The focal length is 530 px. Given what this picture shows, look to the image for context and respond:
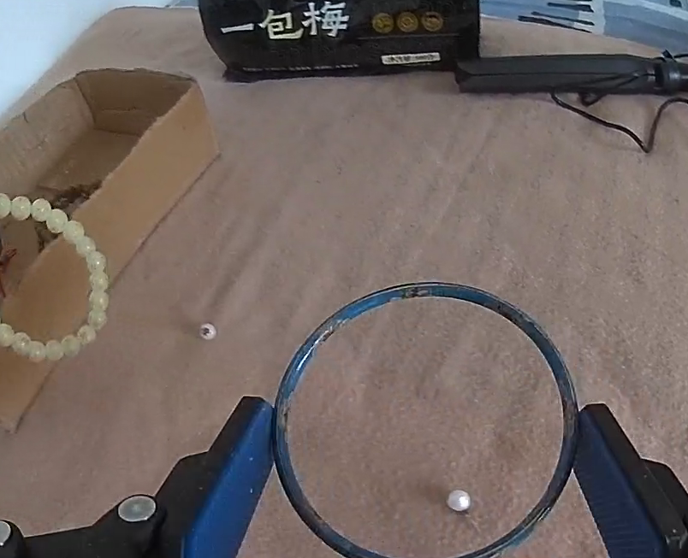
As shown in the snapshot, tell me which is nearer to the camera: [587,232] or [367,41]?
[587,232]

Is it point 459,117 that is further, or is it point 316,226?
point 459,117

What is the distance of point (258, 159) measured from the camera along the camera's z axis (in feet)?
1.209

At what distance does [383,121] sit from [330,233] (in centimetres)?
11.6

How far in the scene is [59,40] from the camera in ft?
1.873

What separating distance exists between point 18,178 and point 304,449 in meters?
0.339

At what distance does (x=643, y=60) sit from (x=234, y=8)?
13.45 inches

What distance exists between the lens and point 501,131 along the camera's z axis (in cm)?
34.9

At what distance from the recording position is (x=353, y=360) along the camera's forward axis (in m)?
0.254

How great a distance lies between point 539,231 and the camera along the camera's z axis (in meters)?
0.286

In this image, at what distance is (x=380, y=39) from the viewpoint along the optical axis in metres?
0.395

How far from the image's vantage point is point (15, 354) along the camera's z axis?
24.8 cm

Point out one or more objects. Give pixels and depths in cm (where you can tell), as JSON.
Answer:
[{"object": "bracelet", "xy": [94, 273]}, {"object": "blue metal bangle", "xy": [415, 294]}, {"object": "box", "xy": [158, 153], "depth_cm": 31.6}]

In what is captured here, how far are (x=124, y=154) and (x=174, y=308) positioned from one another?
176mm

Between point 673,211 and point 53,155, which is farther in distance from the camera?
point 53,155

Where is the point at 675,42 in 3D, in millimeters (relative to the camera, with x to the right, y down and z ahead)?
(340, -252, 432)

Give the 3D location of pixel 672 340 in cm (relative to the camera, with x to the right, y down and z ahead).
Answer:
(16.3, 3.2, 22.6)

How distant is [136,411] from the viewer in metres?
0.254
